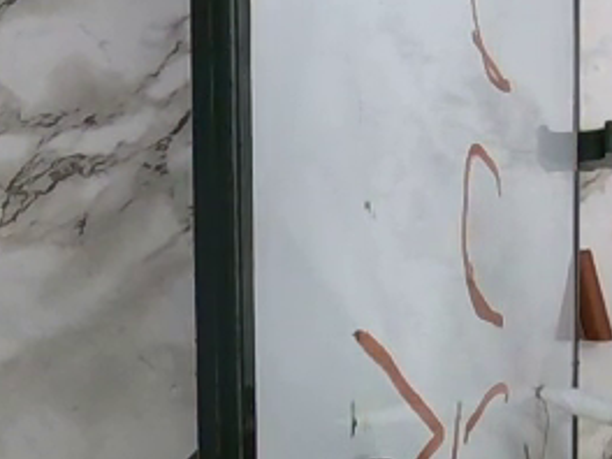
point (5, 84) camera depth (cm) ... 31.2
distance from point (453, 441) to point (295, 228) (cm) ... 9.4
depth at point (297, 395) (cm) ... 12.2
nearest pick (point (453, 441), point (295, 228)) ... point (295, 228)
